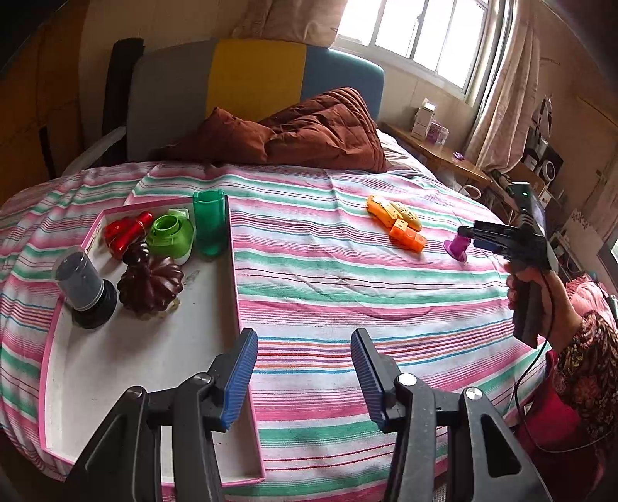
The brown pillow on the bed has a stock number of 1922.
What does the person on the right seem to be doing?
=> They seem to be using a handheld gripper to pick up a small purple object from the bed.
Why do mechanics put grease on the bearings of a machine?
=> Grease reduces friction and wear between the moving parts.
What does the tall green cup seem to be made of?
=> Translucent plastic
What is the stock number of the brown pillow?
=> The brown pillow's stock number is 1922.
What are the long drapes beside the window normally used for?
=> Blocking light and giving privacy
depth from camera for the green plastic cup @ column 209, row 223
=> 0.238 metres.
